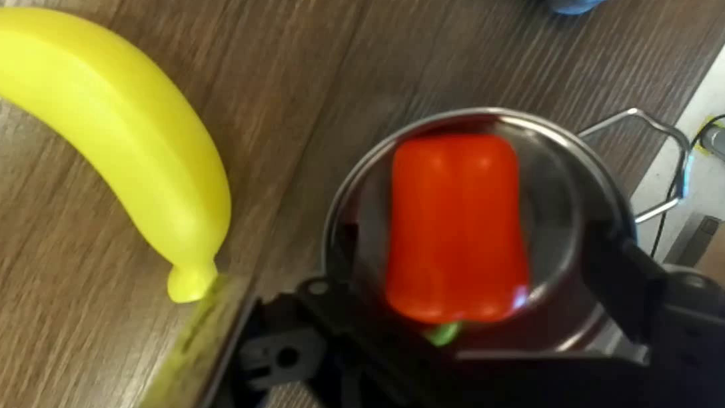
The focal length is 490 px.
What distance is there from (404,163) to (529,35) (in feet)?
0.285

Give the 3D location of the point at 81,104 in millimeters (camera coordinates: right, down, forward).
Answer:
(-69, -25, 124)

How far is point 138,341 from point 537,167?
15.7 centimetres

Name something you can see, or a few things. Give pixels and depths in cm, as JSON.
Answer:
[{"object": "silver pot", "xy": [554, 187], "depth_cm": 16.5}, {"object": "yellow banana", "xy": [128, 133], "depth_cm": 12.9}]

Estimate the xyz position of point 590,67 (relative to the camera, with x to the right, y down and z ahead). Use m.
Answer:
(0.094, -0.056, 0.196)

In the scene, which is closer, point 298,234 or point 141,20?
point 141,20

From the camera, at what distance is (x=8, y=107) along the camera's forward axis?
0.483 feet

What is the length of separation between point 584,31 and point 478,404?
0.168m

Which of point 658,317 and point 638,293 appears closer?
point 658,317

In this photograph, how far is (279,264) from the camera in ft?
0.627

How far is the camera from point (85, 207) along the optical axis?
0.537 ft

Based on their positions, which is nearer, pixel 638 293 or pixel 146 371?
pixel 638 293

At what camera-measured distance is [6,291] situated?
0.546 ft

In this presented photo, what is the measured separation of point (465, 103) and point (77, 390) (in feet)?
0.591

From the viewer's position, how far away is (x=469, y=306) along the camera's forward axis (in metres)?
0.133

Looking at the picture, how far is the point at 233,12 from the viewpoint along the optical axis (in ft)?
0.507

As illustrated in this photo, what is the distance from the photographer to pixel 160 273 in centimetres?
17.9

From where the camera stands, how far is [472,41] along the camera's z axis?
179mm
